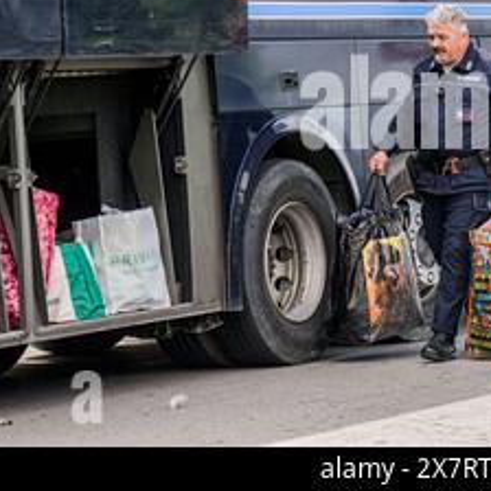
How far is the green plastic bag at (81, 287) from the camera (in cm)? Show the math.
Opposite edges: (77, 242), (77, 321)
Real size ≈ 35.5 cm
Apparent size = 321 − 242 = 79 px
Focal length ≈ 2370 px
Depth = focal length × real size / apparent size = 2370 × 35.5 / 79 = 1065.0 cm
